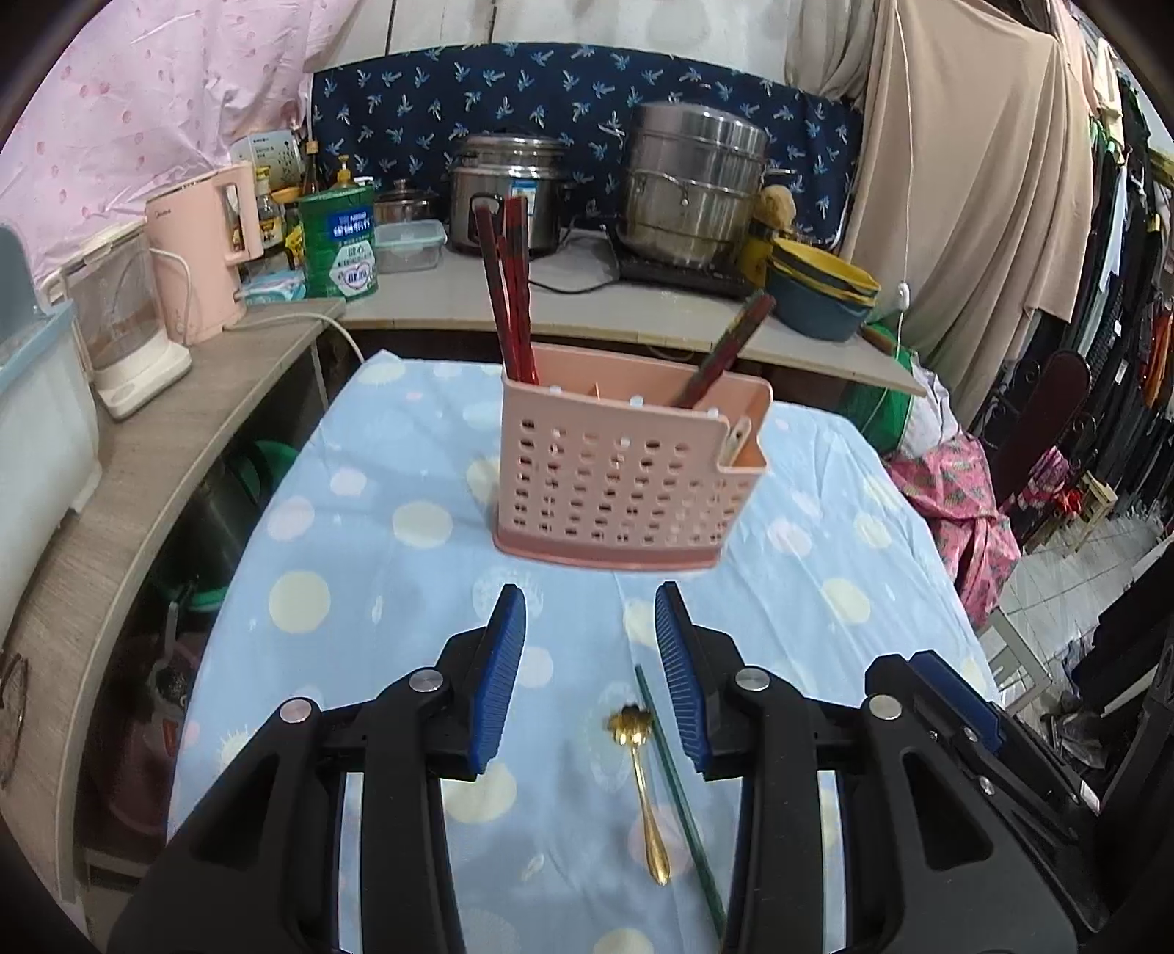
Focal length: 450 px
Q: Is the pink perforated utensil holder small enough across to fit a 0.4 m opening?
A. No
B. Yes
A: B
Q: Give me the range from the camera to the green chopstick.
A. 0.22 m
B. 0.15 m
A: A
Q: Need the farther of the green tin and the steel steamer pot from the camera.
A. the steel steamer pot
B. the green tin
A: A
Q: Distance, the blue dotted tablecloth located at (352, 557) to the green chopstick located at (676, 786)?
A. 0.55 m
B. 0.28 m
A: B
